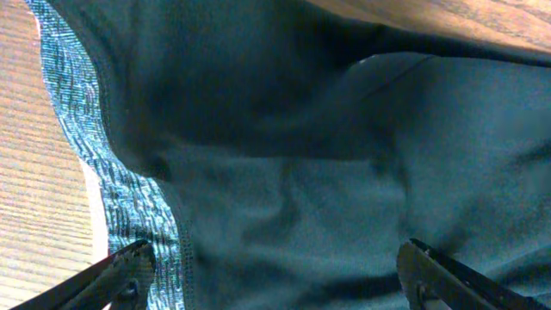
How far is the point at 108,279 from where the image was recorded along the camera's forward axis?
0.070 meters

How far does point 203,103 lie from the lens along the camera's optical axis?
0.139 m

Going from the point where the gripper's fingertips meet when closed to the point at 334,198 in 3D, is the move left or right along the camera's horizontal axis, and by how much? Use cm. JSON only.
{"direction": "right", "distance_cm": 3.1}

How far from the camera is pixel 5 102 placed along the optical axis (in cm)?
13.5

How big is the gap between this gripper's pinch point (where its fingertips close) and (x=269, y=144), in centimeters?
6.3

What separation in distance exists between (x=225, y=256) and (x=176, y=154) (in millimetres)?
59

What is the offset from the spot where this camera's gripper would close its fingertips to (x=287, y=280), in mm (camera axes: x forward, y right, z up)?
(59, 7, -35)

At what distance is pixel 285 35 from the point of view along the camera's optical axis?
0.135 metres

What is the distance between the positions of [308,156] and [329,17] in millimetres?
68

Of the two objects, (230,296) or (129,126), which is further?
(230,296)

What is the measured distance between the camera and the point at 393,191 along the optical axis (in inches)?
5.87

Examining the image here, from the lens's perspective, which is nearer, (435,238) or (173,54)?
(173,54)

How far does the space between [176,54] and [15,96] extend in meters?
0.082

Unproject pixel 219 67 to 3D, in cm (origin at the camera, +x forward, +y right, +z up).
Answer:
(13.5, -2.8, 4.3)

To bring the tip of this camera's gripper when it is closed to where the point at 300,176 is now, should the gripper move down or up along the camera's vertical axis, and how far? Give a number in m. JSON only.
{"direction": "up", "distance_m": 0.023}

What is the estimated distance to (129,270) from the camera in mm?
80

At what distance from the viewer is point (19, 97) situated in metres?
0.135

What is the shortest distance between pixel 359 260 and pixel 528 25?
0.483 feet

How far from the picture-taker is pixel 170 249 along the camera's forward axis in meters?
0.144

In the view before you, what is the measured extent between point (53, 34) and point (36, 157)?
0.204 feet

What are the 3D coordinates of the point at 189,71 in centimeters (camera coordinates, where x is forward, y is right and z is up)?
(13.4, -4.2, 4.1)

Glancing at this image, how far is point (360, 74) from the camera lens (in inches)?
5.56

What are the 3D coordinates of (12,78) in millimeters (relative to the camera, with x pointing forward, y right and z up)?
(133, -127, 37)

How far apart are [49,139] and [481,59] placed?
0.222 metres
